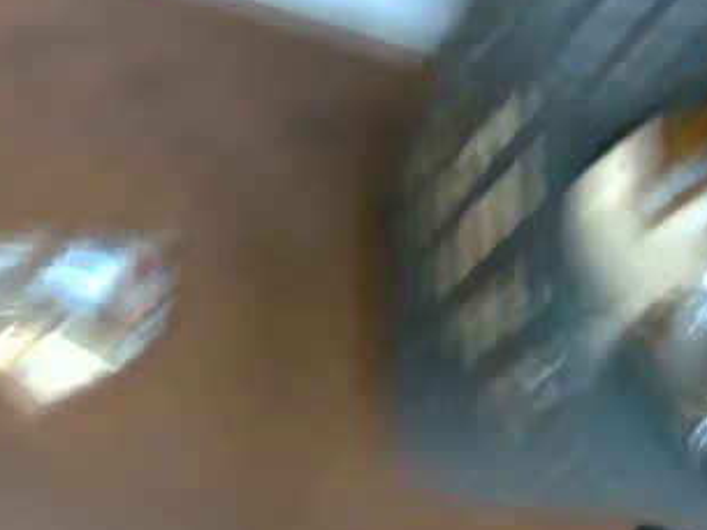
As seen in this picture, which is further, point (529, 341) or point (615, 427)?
point (615, 427)

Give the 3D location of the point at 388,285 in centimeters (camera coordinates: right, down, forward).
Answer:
(2.1, 1.4, 50.0)

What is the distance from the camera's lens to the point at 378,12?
0.556m

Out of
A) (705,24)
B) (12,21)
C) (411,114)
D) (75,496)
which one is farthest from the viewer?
(411,114)

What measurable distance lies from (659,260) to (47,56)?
417 millimetres

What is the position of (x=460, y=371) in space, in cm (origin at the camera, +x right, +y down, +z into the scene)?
(6.2, 6.5, 46.5)

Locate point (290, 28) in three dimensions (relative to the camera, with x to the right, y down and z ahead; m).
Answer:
(-0.047, -0.171, 0.556)

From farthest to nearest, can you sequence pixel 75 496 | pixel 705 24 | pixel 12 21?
pixel 12 21 > pixel 705 24 > pixel 75 496

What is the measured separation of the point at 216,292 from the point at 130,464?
4.63 inches

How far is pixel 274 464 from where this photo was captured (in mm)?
437

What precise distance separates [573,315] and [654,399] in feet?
0.267

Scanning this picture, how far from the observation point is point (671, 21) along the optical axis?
0.428 m

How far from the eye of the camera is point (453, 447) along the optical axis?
0.473 m

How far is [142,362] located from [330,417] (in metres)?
0.119

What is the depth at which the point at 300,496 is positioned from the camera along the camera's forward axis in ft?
1.426

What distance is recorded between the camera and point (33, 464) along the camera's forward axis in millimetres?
395

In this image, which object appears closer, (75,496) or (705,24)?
(75,496)

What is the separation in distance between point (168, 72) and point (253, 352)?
0.671 ft

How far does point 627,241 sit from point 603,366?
0.273 ft

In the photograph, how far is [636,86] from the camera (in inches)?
18.57

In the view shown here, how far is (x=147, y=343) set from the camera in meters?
0.439

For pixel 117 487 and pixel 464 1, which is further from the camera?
pixel 464 1

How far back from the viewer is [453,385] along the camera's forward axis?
46.7 cm
